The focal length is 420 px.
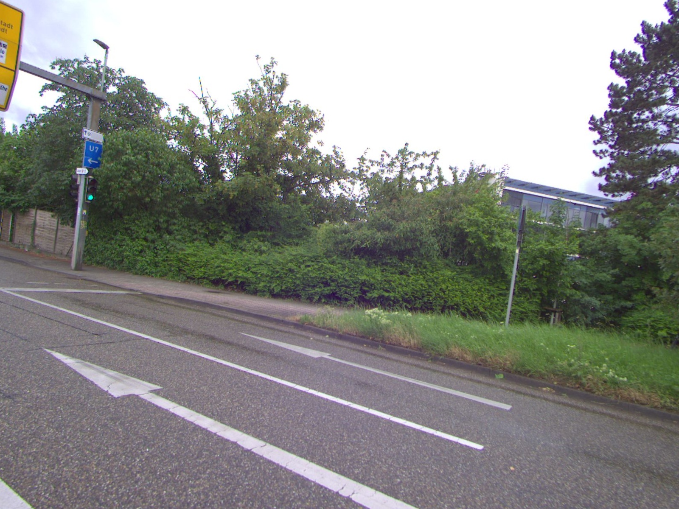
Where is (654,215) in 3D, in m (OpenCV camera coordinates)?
(10.89, -1.28, 14.41)

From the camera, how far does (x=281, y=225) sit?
1694cm

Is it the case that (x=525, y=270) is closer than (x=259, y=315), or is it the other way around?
(x=259, y=315)

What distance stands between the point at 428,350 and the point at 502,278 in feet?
23.9

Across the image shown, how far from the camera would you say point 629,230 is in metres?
15.0

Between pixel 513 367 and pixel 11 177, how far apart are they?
25.1m

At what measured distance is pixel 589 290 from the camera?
14.7 metres

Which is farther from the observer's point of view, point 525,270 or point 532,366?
point 525,270

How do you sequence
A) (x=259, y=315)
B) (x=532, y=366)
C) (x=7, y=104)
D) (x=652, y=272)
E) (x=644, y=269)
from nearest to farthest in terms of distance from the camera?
(x=532, y=366) → (x=259, y=315) → (x=7, y=104) → (x=652, y=272) → (x=644, y=269)

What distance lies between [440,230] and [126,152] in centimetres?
1131

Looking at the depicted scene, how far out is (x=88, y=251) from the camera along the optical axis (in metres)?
17.3

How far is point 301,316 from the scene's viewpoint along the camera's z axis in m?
9.81

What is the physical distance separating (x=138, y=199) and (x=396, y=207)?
33.1 ft

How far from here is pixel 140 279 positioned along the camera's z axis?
47.8ft

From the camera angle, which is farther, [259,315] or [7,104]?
[7,104]

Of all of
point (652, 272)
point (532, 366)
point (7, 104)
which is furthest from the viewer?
point (652, 272)

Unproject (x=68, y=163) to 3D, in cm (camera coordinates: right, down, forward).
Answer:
(-1244, -401, 1943)

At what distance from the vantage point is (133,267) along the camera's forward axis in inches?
622

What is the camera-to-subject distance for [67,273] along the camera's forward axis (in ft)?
47.3

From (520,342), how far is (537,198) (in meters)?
60.2

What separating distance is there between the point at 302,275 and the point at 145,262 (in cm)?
601

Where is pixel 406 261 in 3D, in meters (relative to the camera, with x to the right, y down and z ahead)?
(2.30, 0.23, 14.35)

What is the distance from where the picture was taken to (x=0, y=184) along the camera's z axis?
21.2 m
